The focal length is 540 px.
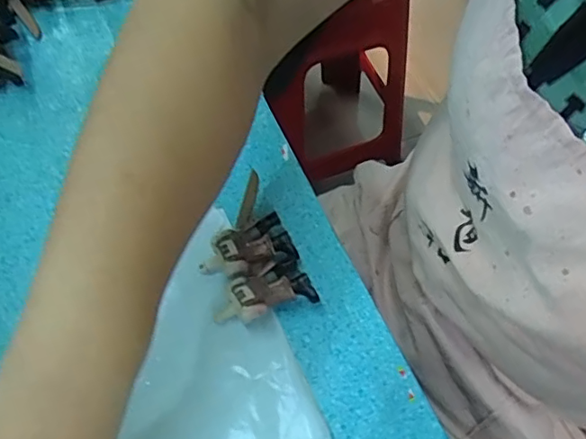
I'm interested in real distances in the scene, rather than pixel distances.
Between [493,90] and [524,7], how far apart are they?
0.034m

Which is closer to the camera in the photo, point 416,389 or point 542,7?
point 542,7

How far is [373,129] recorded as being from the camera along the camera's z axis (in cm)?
153.2

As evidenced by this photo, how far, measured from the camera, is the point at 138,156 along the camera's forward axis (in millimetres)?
251

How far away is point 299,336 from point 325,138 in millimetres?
1155

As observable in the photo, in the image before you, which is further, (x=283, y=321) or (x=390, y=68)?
(x=390, y=68)

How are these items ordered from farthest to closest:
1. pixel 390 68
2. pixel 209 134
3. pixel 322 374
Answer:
pixel 390 68
pixel 322 374
pixel 209 134

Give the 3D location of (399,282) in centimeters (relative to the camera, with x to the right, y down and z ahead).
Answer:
(8.5, 5.1, 42.2)

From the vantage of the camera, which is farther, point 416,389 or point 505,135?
point 416,389

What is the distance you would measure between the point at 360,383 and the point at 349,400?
1.2 centimetres

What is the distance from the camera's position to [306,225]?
37.3 cm

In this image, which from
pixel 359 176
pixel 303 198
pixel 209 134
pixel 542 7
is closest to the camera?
pixel 542 7

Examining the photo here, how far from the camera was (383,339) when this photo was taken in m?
0.322

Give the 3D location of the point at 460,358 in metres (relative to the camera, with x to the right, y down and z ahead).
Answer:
(0.121, 0.100, 0.371)

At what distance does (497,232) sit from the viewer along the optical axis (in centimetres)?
26.2

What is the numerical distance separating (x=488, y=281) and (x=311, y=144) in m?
1.163

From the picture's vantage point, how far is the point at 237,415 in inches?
11.71

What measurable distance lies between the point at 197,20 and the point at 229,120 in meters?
0.049

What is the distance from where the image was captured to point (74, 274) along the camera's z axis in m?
0.233

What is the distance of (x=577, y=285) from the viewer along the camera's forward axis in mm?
215

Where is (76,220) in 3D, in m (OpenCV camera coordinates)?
(-0.091, 0.001, 0.240)

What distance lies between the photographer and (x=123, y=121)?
25.2 centimetres

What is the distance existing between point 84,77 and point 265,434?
0.312 meters
